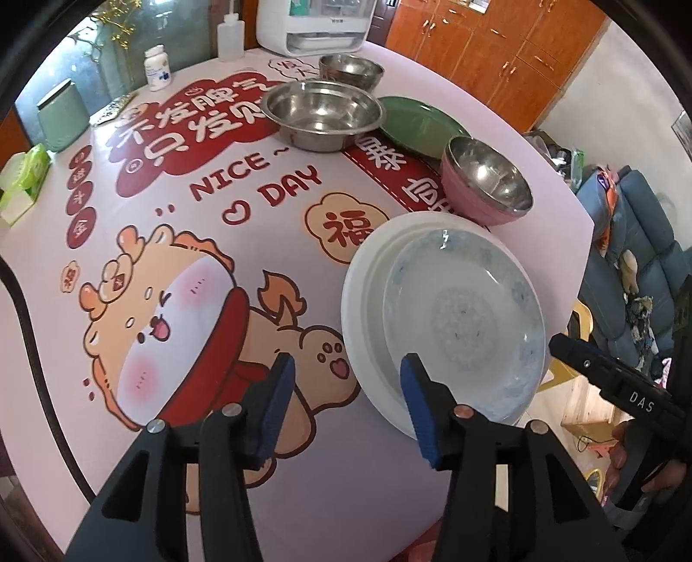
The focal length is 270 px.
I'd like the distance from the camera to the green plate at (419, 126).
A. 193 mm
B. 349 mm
B.
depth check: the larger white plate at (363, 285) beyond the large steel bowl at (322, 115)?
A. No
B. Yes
A.
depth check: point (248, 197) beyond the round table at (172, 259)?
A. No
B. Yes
B.
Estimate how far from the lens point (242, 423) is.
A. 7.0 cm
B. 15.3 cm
A.
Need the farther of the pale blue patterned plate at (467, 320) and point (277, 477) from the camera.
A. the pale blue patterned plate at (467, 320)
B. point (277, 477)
A.
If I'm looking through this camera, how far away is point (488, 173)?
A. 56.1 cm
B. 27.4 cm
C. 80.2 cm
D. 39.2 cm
B.
